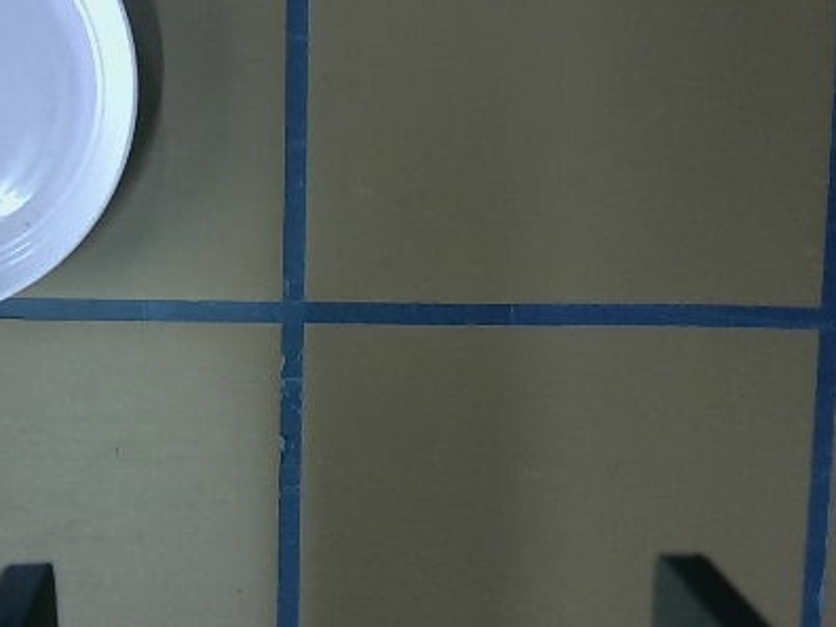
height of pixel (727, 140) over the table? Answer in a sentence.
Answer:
It's 0.0 cm up.
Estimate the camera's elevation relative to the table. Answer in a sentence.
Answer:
It's 42.9 cm up.
